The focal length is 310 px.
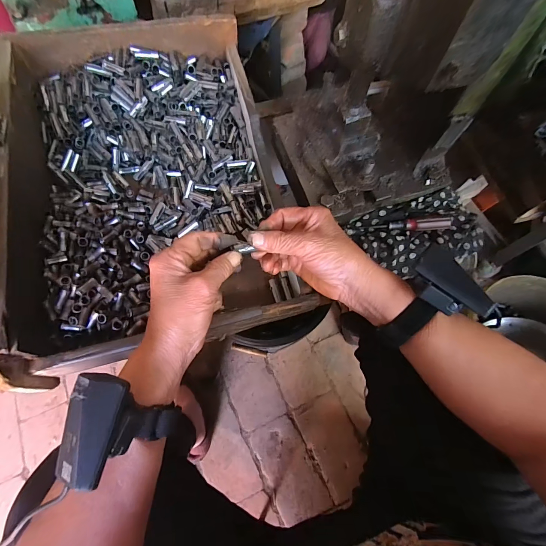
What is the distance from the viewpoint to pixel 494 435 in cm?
26.7

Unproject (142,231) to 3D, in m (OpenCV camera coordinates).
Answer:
(-0.195, -0.061, 0.446)

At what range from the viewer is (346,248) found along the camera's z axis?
0.300 metres

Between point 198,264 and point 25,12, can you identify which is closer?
point 198,264

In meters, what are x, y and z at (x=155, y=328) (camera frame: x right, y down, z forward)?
(-0.100, 0.047, 0.253)

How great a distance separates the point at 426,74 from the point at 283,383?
65.7 centimetres

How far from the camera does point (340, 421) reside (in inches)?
28.60

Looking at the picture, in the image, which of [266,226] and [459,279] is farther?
[266,226]

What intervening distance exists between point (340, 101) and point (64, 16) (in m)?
0.558

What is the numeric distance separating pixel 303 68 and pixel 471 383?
35.03 inches

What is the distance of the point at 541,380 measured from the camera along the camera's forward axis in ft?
0.833

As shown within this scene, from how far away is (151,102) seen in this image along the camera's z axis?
48.3cm

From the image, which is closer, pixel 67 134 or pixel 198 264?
pixel 198 264

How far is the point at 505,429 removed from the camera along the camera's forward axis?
10.01 inches

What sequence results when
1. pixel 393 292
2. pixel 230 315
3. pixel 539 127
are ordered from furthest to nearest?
pixel 539 127
pixel 230 315
pixel 393 292

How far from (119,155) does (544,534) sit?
68.2 centimetres

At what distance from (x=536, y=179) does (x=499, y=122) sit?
103 millimetres

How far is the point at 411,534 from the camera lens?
0.287 meters

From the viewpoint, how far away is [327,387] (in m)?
0.749

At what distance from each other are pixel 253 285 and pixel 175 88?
0.340m

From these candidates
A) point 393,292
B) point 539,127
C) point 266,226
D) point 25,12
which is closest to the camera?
point 393,292

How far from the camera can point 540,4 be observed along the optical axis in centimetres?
29.7

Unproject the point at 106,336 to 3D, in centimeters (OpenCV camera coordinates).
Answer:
(-20.1, 7.6, 35.6)
